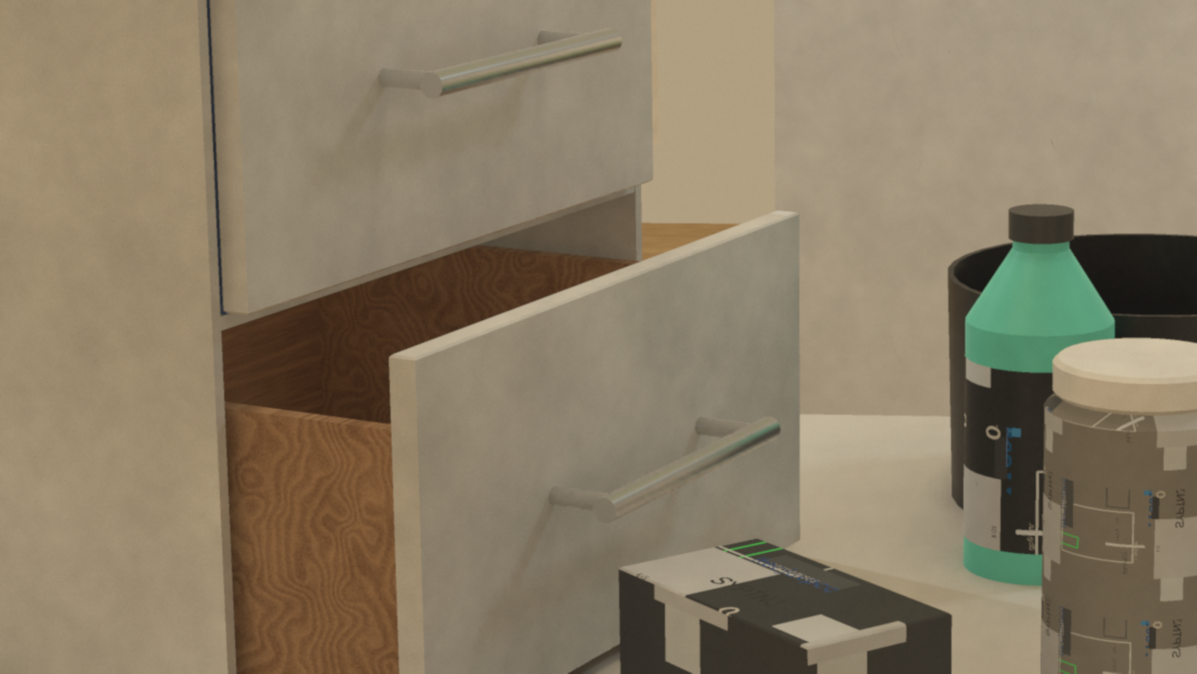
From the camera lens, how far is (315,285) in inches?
50.67

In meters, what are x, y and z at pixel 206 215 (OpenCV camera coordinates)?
(-0.153, -0.047, 1.239)

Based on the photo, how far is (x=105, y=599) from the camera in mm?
1306

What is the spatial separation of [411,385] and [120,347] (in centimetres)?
13.4

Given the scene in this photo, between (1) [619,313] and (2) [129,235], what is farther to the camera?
(1) [619,313]

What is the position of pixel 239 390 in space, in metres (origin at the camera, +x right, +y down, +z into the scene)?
(-0.177, 0.026, 1.575)

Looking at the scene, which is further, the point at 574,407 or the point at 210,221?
the point at 574,407

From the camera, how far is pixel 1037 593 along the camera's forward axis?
57.47 inches

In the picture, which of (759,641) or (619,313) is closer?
(759,641)

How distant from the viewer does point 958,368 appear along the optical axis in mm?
1580

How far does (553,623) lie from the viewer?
1325mm

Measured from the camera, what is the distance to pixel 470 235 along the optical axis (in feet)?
4.54

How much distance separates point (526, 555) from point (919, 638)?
0.575 feet

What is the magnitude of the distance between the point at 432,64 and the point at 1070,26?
1.53m

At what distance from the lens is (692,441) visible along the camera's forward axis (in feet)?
4.65

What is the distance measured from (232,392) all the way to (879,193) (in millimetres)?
1356

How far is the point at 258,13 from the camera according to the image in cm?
123.5

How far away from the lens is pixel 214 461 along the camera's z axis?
4.140 ft

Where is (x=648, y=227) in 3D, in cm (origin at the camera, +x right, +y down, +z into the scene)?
(9.4, -20.7, 599.9)

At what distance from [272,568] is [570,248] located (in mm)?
337

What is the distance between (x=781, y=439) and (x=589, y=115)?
177mm
